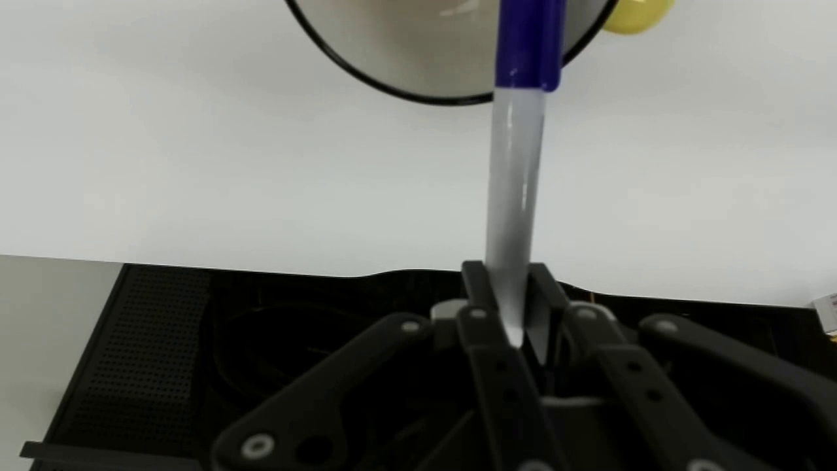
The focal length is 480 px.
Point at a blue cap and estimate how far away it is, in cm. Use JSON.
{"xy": [529, 46], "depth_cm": 13.2}
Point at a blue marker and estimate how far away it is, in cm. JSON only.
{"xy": [515, 169], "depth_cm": 14.6}
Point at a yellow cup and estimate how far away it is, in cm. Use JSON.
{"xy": [419, 53], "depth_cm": 17.6}
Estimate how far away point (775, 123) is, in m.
0.277
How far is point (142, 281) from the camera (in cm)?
81.8
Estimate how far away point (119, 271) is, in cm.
82.6
